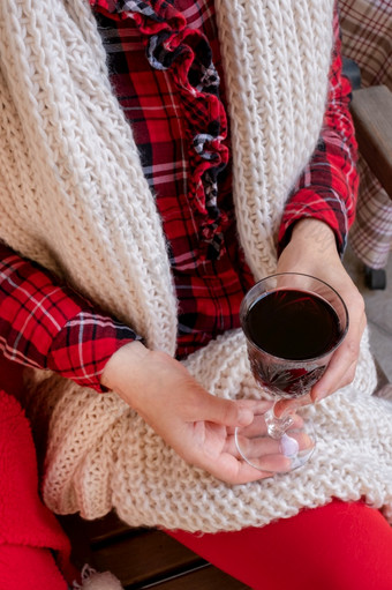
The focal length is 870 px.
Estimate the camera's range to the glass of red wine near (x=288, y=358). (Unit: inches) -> 27.4
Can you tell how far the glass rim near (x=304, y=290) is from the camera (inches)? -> 29.2
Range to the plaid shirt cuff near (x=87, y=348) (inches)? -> 31.8
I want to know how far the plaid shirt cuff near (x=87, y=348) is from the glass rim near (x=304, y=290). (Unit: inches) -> 8.3
